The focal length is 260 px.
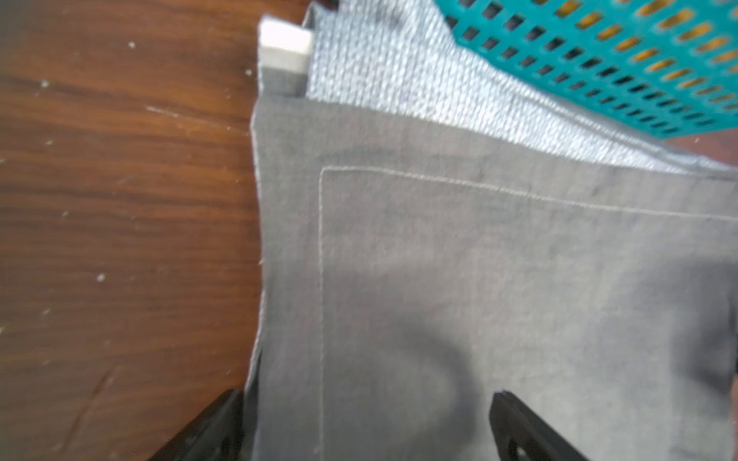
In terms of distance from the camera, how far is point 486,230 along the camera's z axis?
0.350 feet

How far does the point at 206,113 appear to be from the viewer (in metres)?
0.097

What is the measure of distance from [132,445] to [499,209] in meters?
0.157

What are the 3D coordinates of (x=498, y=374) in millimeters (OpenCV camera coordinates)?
(57, 56, 113)

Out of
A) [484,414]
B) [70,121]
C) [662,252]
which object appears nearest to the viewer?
[70,121]

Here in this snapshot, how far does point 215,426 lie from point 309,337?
3.6cm

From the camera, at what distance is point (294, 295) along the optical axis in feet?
0.315

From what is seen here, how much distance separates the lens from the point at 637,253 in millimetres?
131

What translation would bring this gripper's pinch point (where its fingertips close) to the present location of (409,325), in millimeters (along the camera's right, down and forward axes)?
(16, -18, 7)

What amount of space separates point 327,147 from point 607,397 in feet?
0.540

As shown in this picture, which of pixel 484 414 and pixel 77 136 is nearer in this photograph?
pixel 77 136

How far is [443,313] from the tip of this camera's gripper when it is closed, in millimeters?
38

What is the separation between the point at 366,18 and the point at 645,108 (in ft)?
0.466

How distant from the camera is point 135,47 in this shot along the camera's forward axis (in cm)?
9.2

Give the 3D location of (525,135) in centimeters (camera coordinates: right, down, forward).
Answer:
(7.1, -4.4, 11.7)

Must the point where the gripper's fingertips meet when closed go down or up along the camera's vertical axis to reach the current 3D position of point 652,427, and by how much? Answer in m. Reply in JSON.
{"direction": "down", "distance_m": 0.039}

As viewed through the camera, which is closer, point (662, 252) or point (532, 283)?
point (532, 283)

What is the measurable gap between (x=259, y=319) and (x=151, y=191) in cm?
5.7

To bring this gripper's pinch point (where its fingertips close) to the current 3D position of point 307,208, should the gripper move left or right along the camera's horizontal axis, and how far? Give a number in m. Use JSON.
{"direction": "left", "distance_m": 0.023}

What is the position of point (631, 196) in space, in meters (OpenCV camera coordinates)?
(0.137, -0.020, 0.134)

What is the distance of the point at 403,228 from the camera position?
0.097 metres

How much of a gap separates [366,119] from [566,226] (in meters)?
0.103

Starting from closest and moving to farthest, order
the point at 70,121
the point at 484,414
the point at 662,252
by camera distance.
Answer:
the point at 70,121
the point at 484,414
the point at 662,252

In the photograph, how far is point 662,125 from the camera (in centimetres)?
13.4

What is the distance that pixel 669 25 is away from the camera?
97mm

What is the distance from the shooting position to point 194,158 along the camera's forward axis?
0.312ft

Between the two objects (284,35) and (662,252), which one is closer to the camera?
(284,35)
